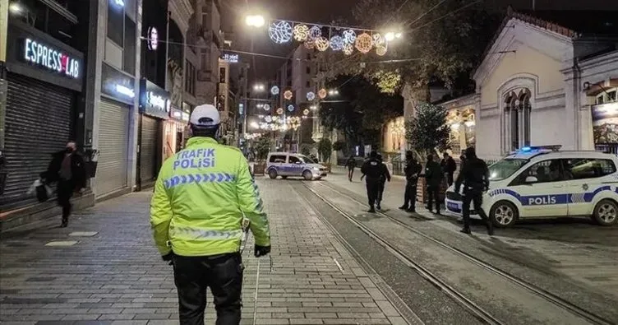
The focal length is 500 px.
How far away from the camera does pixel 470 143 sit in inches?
1088

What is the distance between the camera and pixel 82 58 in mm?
13258

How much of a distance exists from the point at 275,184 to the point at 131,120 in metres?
9.90

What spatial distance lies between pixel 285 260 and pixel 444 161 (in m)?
11.5

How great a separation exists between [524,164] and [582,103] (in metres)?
7.52

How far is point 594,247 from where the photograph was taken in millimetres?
9523

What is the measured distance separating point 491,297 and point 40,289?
541cm

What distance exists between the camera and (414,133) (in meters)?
24.2

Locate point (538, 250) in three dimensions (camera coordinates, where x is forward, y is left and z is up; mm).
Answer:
(9172, -4219, -1615)

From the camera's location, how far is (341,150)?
6172 cm

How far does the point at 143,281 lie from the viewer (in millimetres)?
6359

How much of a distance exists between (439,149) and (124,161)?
14.7 m

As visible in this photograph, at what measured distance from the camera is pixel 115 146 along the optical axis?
54.9 feet

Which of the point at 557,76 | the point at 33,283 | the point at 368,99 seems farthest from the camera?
the point at 368,99

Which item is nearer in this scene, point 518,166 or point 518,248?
point 518,248

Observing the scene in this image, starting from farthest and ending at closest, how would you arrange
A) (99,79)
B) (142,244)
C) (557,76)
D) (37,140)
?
(557,76) → (99,79) → (37,140) → (142,244)

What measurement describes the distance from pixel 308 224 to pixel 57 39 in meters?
7.82

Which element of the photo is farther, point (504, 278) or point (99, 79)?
point (99, 79)

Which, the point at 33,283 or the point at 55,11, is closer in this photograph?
the point at 33,283

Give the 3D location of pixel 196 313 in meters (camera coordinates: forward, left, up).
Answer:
(3.34, 0.75, -1.01)

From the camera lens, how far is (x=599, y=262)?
8227 mm

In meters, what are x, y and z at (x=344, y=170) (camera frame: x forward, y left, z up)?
(47.75, -3.42, -0.79)

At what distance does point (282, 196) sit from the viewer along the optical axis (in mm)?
19562
